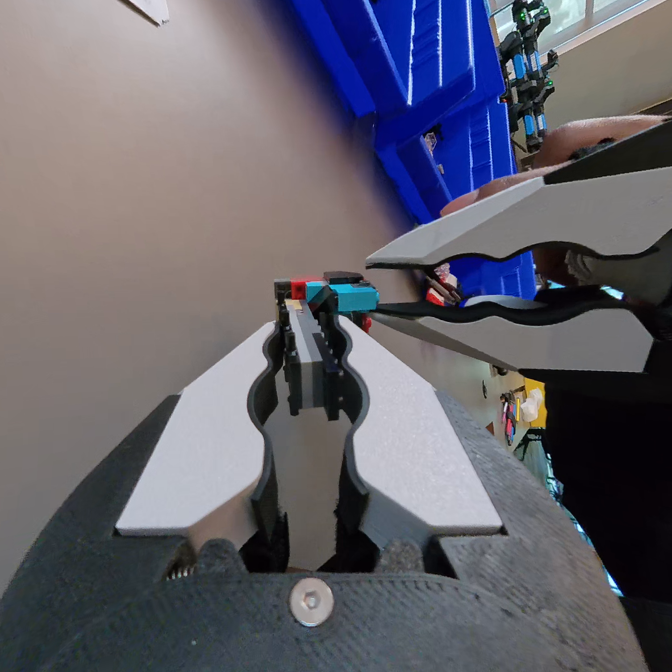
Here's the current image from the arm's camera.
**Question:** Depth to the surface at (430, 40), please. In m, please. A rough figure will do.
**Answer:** 0.36 m

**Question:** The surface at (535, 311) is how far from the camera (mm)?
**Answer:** 149 mm

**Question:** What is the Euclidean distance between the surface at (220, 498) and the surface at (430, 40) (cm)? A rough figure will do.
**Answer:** 44 cm

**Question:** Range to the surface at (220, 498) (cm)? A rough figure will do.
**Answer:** 6 cm

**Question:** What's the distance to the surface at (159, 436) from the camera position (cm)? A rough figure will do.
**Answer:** 8 cm

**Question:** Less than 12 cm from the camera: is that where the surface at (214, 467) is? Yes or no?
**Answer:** yes

